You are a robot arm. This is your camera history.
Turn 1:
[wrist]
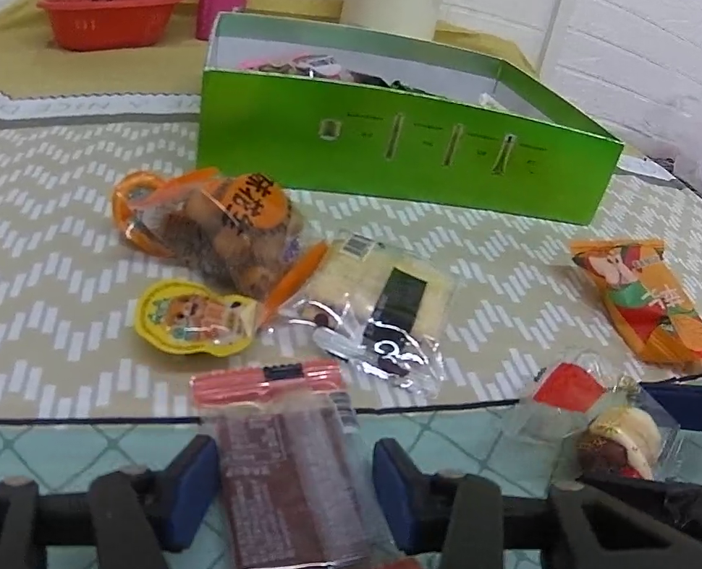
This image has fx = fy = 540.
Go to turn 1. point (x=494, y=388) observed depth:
8.4 inches.
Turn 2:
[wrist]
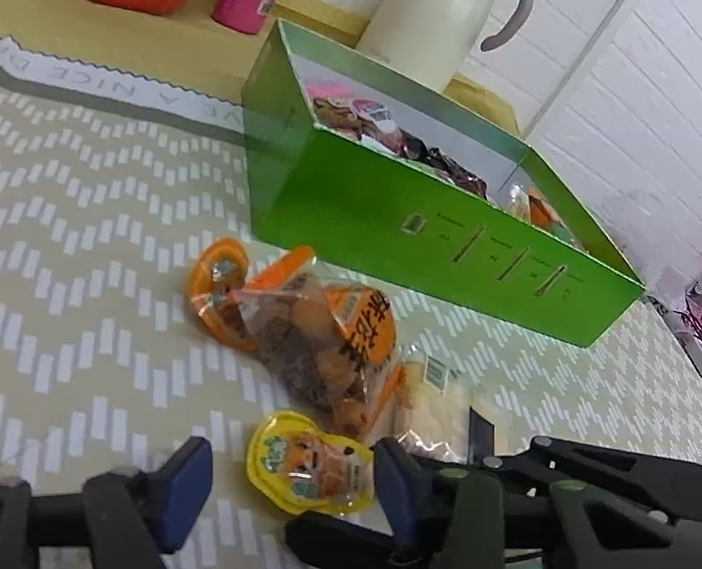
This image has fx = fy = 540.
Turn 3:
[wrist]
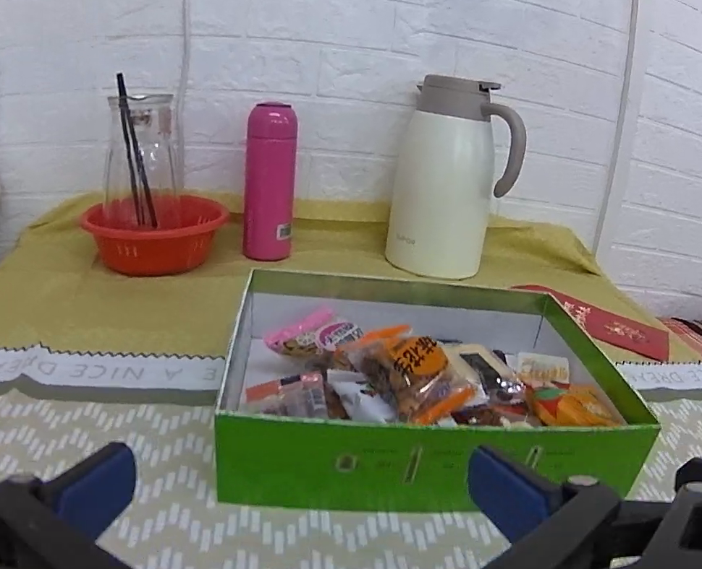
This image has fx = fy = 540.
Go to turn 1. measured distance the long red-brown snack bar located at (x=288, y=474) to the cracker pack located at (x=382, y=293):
3.9 inches.
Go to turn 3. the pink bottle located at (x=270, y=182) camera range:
25.4 inches.
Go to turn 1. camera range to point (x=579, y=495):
3.5 inches.
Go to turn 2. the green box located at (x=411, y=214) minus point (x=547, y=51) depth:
-20.2 inches.
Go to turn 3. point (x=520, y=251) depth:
31.2 inches.
